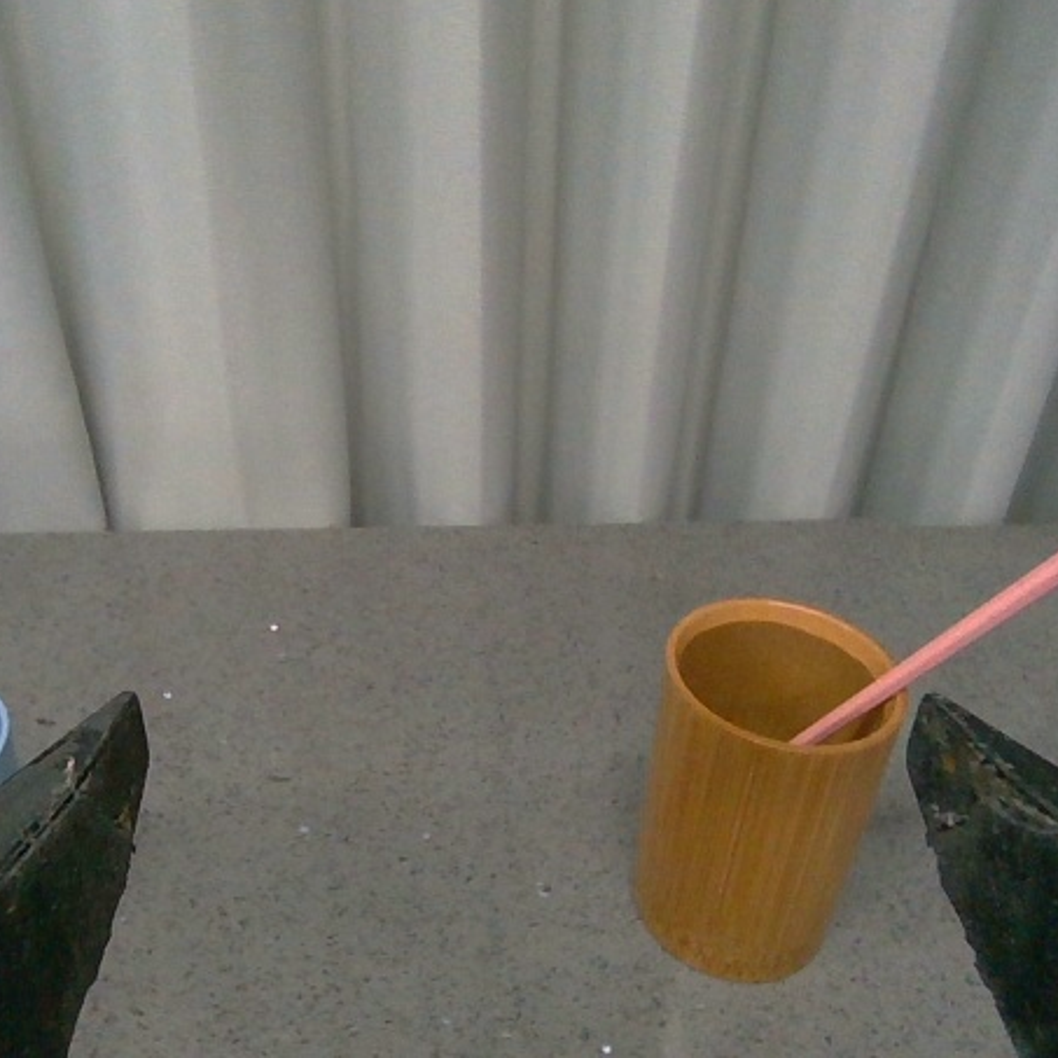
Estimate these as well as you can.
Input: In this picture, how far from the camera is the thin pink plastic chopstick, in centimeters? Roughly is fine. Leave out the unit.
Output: 30
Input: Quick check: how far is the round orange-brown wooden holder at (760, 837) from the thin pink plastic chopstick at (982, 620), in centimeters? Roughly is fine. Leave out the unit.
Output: 10
